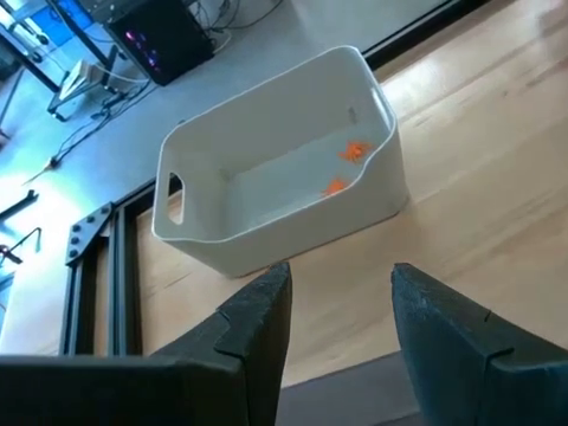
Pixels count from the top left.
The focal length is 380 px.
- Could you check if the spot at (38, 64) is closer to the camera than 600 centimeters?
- Yes
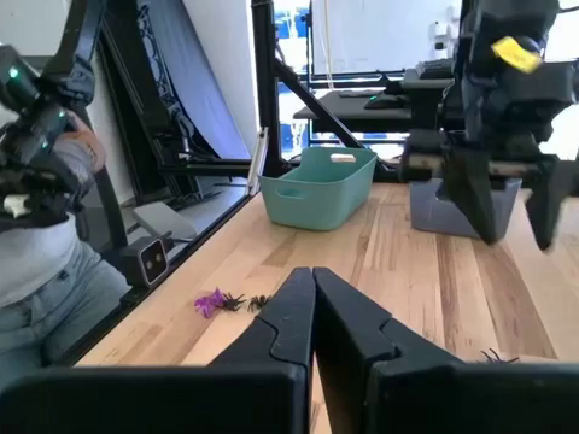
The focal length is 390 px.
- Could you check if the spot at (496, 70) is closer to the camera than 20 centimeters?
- No
